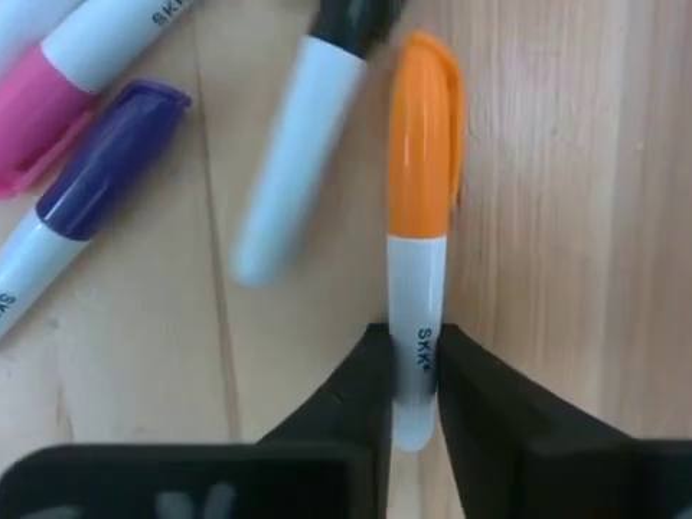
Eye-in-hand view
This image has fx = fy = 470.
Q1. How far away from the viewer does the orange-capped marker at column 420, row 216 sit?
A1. 8.2 cm.

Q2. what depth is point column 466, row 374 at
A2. 7.9 cm.

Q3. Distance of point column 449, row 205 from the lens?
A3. 8.6 cm.

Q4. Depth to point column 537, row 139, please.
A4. 8.4 cm.

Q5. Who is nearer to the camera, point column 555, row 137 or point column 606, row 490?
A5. Point column 606, row 490.

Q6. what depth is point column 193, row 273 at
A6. 9.6 cm.

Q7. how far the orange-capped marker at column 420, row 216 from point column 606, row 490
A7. 5.1 cm.

